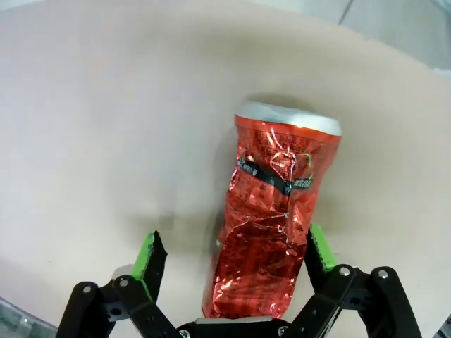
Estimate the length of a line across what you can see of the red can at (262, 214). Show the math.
True size ~ 4.0 cm
Edges: (224, 208), (310, 223)
Apparent size = sqrt((310 - 224)**2 + (223 - 208)**2) = 87 px
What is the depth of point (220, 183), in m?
0.147
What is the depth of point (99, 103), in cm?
13.4
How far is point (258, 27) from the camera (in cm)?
12.2
